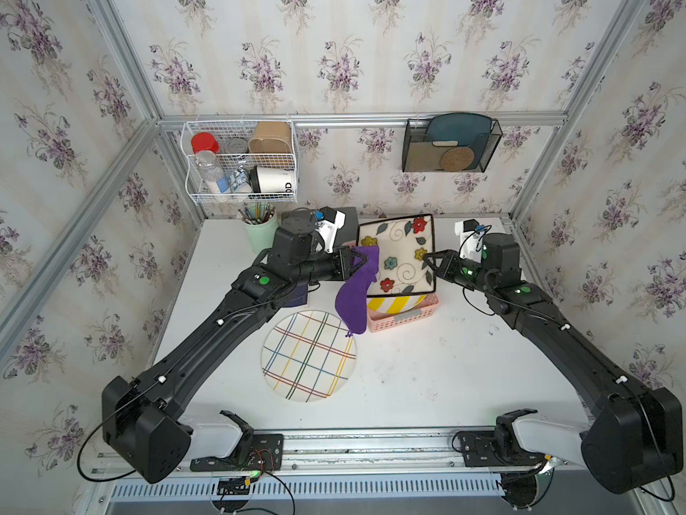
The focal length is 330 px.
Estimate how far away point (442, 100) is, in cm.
95.3
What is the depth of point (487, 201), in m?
1.239
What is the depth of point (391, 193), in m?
1.201
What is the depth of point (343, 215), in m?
0.672
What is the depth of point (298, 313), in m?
0.965
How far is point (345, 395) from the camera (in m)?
0.829
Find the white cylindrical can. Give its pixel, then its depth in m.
(271, 180), 0.952 m
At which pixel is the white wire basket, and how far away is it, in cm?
(228, 161), 95.0 cm
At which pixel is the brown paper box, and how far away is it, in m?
(270, 137), 0.890 m
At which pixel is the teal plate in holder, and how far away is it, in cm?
(470, 130), 96.1 cm
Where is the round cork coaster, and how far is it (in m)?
(454, 159), 0.993 m
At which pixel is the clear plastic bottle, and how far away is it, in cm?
(206, 160), 86.8 cm
